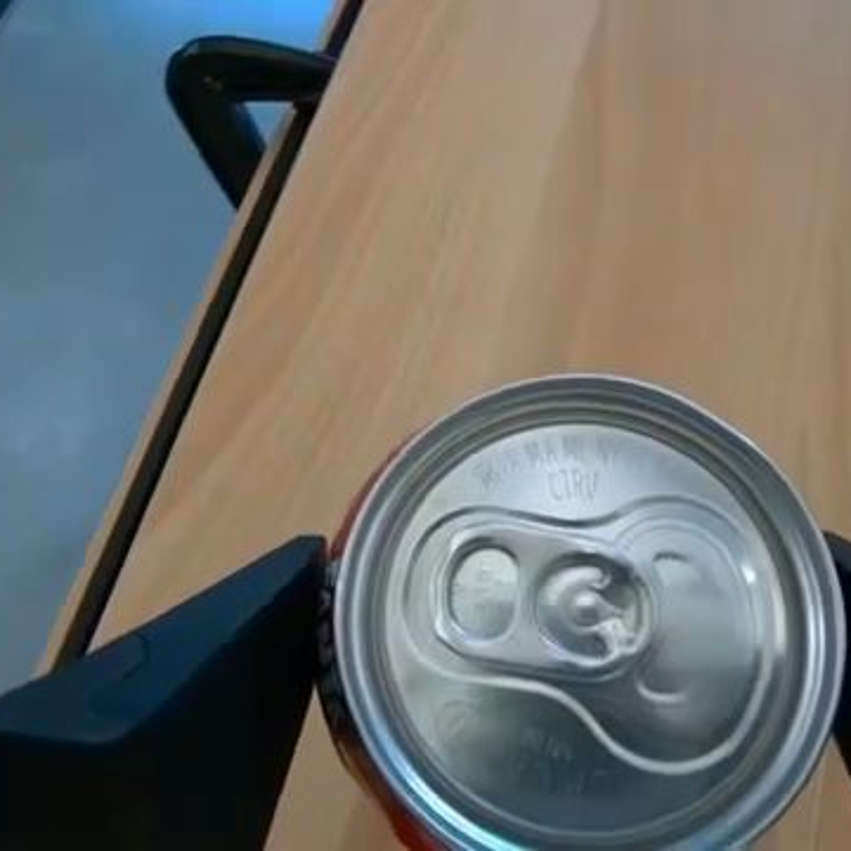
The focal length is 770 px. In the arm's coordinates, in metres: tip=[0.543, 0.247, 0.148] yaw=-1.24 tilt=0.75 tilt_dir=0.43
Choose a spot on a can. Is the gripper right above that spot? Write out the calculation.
Can: at (587, 629)
Where the gripper would land: (540, 567)
Error right in the image ≈ 0.005 m
Error up in the image ≈ -0.012 m
Image right, in the arm's axes = (cos(yaw), sin(yaw)) = (cos(-1.24), sin(-1.24)) = (0.325, -0.946)
Image up, in the arm's axes = (-sin(yaw), cos(yaw)) = (0.946, 0.325)
Move = error right × image right + error up × image up = 0.005 × (0.325, -0.946) + (-0.012) × (0.946, 0.325) = (-0.010, -0.009) m
Target = tip + move = (0.543, 0.247) + (-0.010, -0.009) = (0.533, 0.238) m
Length of the move = √((-0.010)² + (-0.009)²) = 0.013 m
Lined up (within 0.02 m)? 0.013 < 0.02, so yes
